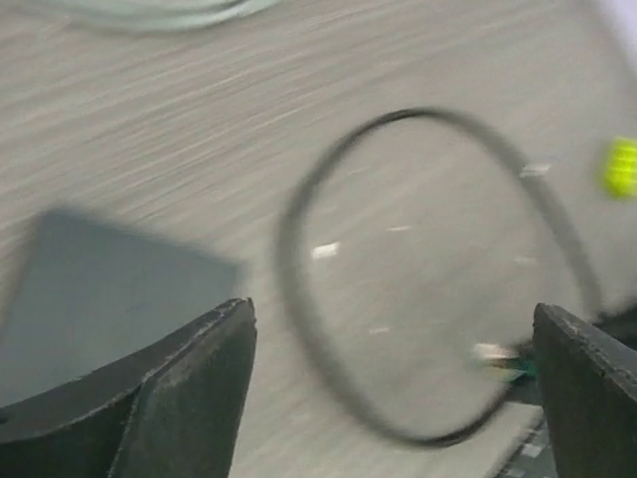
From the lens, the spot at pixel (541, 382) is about five inches away.
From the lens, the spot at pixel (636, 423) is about three inches away.
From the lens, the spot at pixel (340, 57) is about seventeen inches away.
